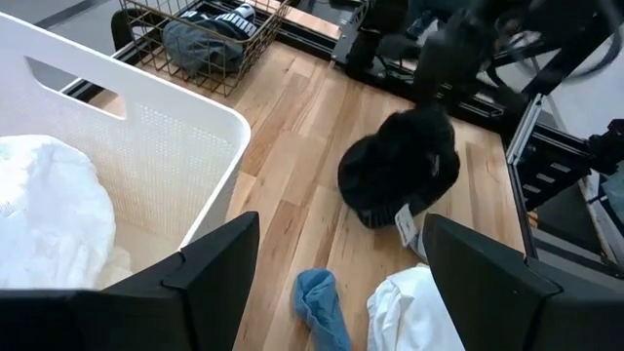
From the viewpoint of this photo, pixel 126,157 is 0.28 metres away.
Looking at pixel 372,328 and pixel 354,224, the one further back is pixel 354,224.
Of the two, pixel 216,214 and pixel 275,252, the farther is pixel 275,252.
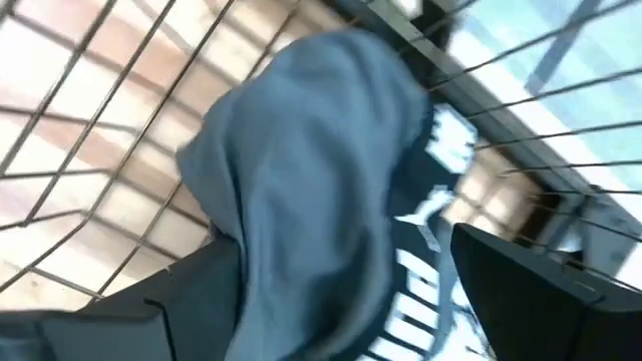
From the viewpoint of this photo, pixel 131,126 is 0.16 metres away.
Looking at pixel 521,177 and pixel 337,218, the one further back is pixel 521,177.
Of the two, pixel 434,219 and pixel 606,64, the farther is pixel 606,64.
